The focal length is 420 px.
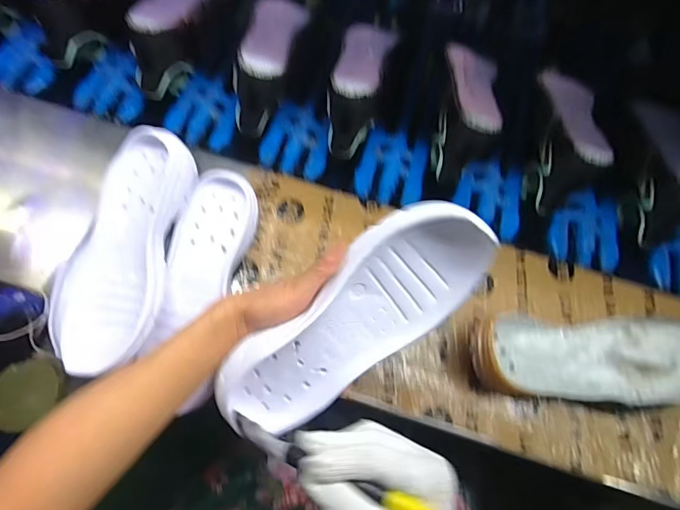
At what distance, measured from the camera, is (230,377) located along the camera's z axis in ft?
1.13

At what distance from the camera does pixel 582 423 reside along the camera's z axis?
48.5 cm

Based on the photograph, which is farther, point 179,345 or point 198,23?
point 198,23

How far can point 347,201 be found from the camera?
21.01 inches

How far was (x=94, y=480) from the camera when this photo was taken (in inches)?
11.54

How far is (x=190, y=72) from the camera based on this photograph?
60.2cm

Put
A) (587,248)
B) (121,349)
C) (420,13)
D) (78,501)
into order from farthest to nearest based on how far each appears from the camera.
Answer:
(420,13), (587,248), (121,349), (78,501)

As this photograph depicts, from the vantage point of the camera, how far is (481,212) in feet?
1.96

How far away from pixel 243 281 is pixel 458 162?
0.32m

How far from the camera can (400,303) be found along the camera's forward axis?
0.36 meters

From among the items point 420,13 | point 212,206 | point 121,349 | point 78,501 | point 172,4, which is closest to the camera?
point 78,501

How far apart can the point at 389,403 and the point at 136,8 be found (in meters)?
0.57

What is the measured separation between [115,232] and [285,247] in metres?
0.19

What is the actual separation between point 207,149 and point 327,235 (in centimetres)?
22.3

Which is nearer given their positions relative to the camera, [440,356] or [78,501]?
[78,501]

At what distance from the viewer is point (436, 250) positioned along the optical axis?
0.33 m

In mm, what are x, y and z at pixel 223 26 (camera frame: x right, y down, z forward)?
(-178, -347, 620)

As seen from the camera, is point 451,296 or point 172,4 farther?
point 172,4

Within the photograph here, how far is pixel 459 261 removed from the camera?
1.106ft

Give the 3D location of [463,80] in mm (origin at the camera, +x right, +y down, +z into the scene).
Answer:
(161, -233, 576)

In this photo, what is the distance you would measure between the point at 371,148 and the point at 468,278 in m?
0.33

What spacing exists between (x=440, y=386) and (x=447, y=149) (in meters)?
0.30

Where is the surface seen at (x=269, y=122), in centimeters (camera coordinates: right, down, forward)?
(-10.3, -19.1, 59.5)
